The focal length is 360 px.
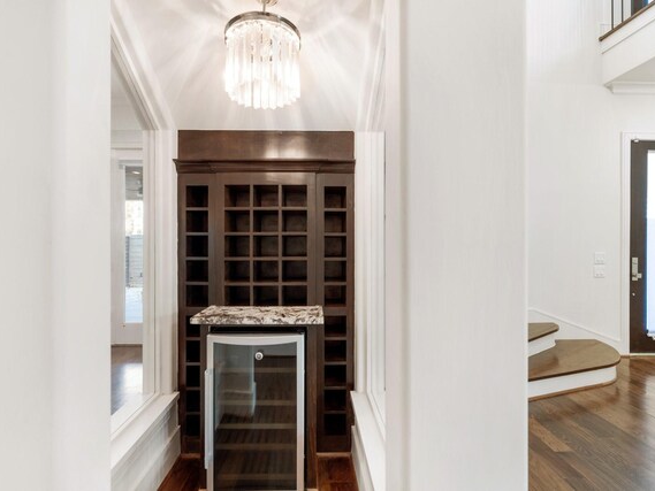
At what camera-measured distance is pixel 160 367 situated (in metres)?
2.31

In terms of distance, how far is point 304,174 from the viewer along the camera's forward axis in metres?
2.45

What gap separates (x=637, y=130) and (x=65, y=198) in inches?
192

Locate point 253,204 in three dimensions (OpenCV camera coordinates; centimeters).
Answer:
(-52, -29, 250)

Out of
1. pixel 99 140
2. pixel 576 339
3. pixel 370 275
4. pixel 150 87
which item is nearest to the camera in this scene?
pixel 99 140

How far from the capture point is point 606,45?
3.67m

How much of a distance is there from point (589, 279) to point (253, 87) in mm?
3846

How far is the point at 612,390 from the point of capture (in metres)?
2.72

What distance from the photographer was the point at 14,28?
1.53 feet

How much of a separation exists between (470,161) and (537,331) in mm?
3103

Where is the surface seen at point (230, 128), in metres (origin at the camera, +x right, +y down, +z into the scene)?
(-0.66, -0.79, 2.40)

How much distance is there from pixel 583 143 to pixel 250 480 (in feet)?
13.9

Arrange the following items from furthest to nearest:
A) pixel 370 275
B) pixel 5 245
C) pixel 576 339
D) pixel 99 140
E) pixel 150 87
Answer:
pixel 576 339 > pixel 370 275 > pixel 150 87 > pixel 99 140 > pixel 5 245

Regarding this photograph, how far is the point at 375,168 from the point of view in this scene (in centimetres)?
239

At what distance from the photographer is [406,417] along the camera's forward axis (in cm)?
67

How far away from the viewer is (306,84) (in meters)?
2.17

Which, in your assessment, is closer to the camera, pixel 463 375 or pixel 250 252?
pixel 463 375

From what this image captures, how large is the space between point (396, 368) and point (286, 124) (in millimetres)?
2021

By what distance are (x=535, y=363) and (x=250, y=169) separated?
8.72 feet

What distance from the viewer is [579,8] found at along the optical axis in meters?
3.76

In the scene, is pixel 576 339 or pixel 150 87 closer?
pixel 150 87

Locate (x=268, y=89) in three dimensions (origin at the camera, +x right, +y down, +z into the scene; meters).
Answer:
(-0.27, -0.71, 1.62)

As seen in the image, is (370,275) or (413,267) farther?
(370,275)
